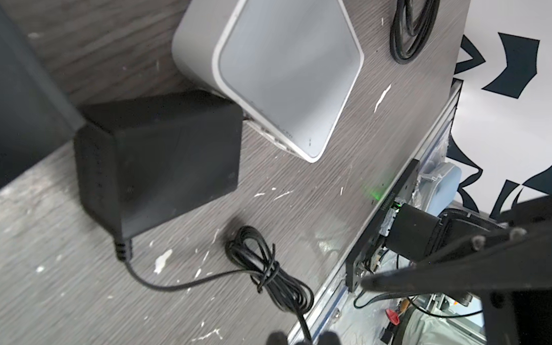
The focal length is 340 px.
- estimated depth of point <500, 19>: 50.0 cm
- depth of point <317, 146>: 19.0 cm
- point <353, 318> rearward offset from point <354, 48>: 32.7 cm
